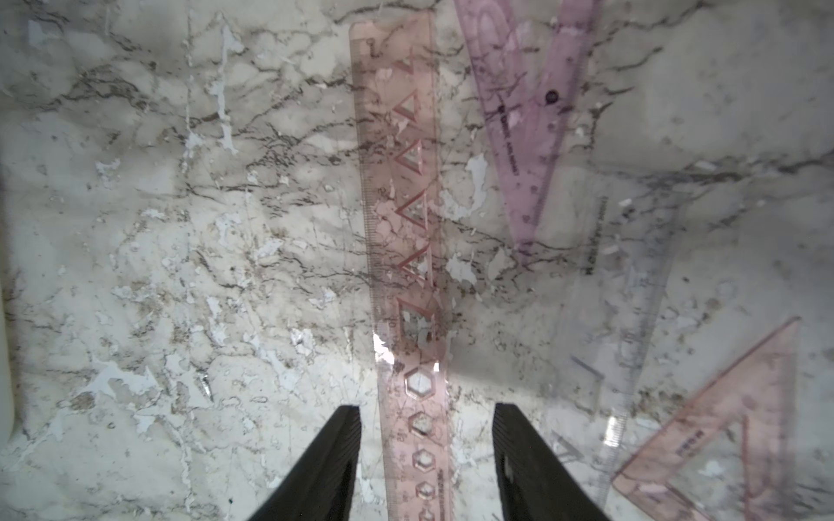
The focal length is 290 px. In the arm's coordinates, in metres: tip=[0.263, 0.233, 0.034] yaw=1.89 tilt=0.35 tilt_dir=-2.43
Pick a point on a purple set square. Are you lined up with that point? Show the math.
Purple set square: at (528, 113)
Where the gripper would land: (430, 377)
Error right in the picture ≈ 0.034 m
Error up in the picture ≈ 0.096 m
Picture right, in the arm's axes = (cos(yaw), sin(yaw)) = (cos(1.89), sin(1.89)) = (-0.314, 0.949)
Picture up, in the arm's axes = (-sin(yaw), cos(yaw)) = (-0.949, -0.314)
Move = error right × picture right + error up × picture up = 0.034 × (-0.314, 0.949) + 0.096 × (-0.949, -0.314) = (-0.102, 0.002) m
Target = tip + move = (0.263, 0.233) + (-0.102, 0.002) = (0.161, 0.235) m
Distance to move = √((-0.102)² + 0.002²) = 0.102 m
Lined up (within 0.02 m)? 0.102 ≥ 0.02, so no
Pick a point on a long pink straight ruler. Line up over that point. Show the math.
Long pink straight ruler: at (402, 215)
Where the gripper would land: (430, 377)
Error right in the picture ≈ -0.012 m
Error up in the picture ≈ 0.063 m
Picture right, in the arm's axes = (cos(yaw), sin(yaw)) = (cos(1.89), sin(1.89)) = (-0.314, 0.949)
Picture up, in the arm's axes = (-sin(yaw), cos(yaw)) = (-0.949, -0.314)
Move = error right × picture right + error up × picture up = -0.012 × (-0.314, 0.949) + 0.063 × (-0.949, -0.314) = (-0.056, -0.031) m
Target = tip + move = (0.263, 0.233) + (-0.056, -0.031) = (0.207, 0.202) m
Distance to move = √((-0.056)² + (-0.031)²) = 0.064 m
Lined up before moving (within 0.02 m)? 0.064 ≥ 0.02, so no
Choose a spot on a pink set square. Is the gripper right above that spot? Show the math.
Pink set square: at (730, 428)
Where the gripper would land: (430, 377)
Error right in the picture ≈ 0.113 m
Error up in the picture ≈ -0.009 m
Picture right, in the arm's axes = (cos(yaw), sin(yaw)) = (cos(1.89), sin(1.89)) = (-0.314, 0.949)
Picture up, in the arm's axes = (-sin(yaw), cos(yaw)) = (-0.949, -0.314)
Move = error right × picture right + error up × picture up = 0.113 × (-0.314, 0.949) + (-0.009) × (-0.949, -0.314) = (-0.027, 0.110) m
Target = tip + move = (0.263, 0.233) + (-0.027, 0.110) = (0.236, 0.343) m
Distance to move = √((-0.027)² + 0.110²) = 0.113 m
Lined up (within 0.02 m)? 0.113 ≥ 0.02, so no
